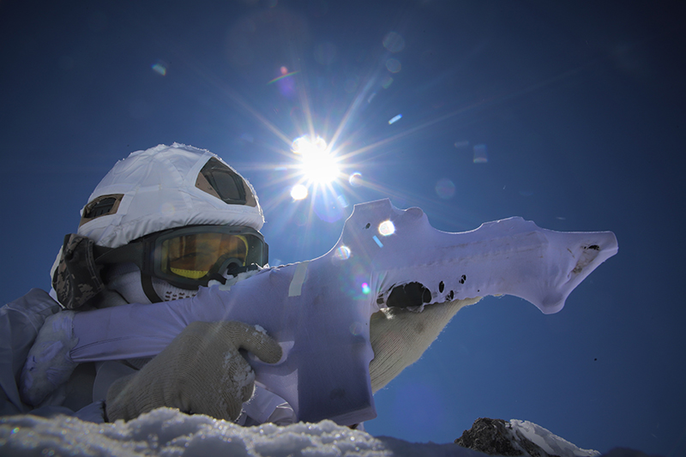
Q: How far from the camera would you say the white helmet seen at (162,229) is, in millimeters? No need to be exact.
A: Roughly 540 millimetres from the viewpoint.
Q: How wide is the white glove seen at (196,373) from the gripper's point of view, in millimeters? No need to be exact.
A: Close to 88 millimetres.
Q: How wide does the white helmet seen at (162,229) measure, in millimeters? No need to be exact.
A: Maybe 221 millimetres.
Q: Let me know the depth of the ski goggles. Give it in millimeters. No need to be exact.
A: I'd estimate 540 millimetres.
